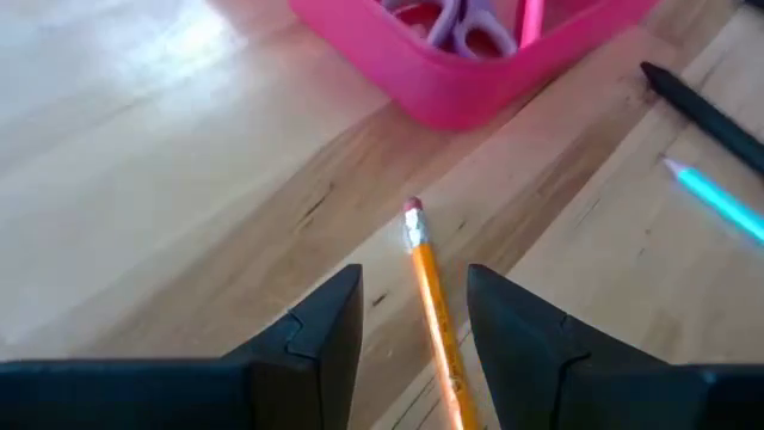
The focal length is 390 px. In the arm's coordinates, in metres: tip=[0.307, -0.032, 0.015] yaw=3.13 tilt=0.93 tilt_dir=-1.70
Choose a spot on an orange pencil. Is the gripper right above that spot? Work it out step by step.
Orange pencil: pixel (432, 303)
Spot straight below the gripper: (403, 314)
Error right in the image ≈ 0.009 m
Error up in the image ≈ 0.003 m
Image right, in the arm's axes = (cos(yaw), sin(yaw)) = (cos(3.13), sin(3.13)) = (-1.000, 0.012)
Image up, in the arm's axes = (-sin(yaw), cos(yaw)) = (-0.012, -1.000)
Move = error right · image right + error up · image up = 0.009 · (-1.000, 0.012) + 0.003 · (-0.012, -1.000) = (-0.009, -0.003) m
Goal = tip + move = (0.307, -0.032) + (-0.009, -0.003) = (0.298, -0.035) m
Distance to move = √((-0.009)² + (-0.003)²) = 0.009 m
Lined up (within 0.02 m)? 0.009 < 0.02, so yes
